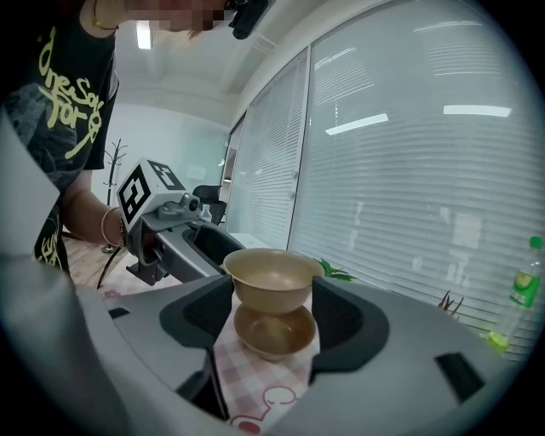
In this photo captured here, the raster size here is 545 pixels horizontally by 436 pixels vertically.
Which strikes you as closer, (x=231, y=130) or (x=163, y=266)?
(x=163, y=266)

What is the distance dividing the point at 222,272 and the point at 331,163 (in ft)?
1.660

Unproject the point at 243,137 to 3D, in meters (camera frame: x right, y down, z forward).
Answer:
(-0.364, -0.938, 1.373)

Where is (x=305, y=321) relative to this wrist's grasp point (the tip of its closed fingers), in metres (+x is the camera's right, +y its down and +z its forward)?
(0.055, 0.108, 0.053)

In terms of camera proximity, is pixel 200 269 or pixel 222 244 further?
pixel 222 244

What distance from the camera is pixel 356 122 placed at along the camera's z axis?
35.8 cm

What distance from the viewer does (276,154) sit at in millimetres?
750

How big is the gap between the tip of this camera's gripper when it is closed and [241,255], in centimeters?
5.1

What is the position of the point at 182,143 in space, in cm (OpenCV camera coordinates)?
(-152.4, -121.6, 171.7)

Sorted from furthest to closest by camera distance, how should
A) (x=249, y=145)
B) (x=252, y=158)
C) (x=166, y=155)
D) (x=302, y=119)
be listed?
(x=166, y=155)
(x=249, y=145)
(x=252, y=158)
(x=302, y=119)

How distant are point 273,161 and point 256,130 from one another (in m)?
0.564

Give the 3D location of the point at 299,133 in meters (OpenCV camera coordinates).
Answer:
(0.129, -0.414, 0.571)

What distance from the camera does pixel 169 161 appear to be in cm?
164.5

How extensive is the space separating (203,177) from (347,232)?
2280 millimetres

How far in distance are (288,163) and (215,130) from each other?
2170 millimetres

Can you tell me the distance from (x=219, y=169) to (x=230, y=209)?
46.49 inches

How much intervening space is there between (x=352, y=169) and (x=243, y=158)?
3.597ft

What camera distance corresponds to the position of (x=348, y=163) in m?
0.394

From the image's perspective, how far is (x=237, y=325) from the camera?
0.141 metres

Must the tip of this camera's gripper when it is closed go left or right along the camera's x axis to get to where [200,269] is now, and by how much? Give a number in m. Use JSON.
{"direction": "left", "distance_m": 0.055}

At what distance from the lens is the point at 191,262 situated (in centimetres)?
9.6

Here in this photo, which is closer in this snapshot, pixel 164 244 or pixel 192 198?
pixel 164 244

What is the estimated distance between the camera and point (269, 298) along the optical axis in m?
0.091

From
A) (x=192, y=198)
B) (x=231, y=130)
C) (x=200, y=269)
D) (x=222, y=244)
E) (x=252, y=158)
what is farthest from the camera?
(x=231, y=130)

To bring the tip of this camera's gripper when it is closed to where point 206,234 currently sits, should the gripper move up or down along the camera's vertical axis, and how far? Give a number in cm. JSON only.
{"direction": "up", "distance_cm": 2.4}

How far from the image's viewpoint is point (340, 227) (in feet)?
1.343

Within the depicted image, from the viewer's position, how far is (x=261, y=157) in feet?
2.971
